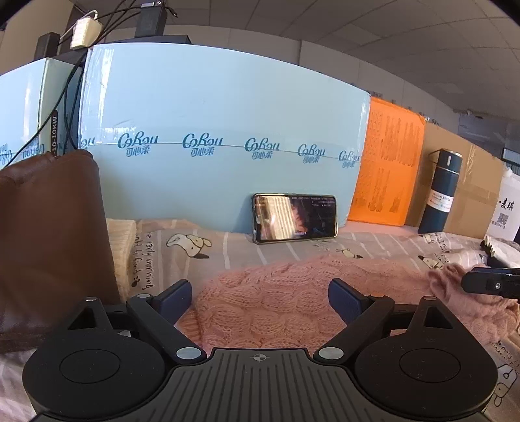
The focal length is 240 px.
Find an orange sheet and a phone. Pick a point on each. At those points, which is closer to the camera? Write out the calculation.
Orange sheet: pixel (390, 157), depth ≈ 47.2 cm
Phone: pixel (282, 217), depth ≈ 37.0 cm
Comparison: 37.0 < 47.2
Answer: phone
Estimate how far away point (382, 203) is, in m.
0.510
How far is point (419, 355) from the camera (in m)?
0.051
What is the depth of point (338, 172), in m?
0.406
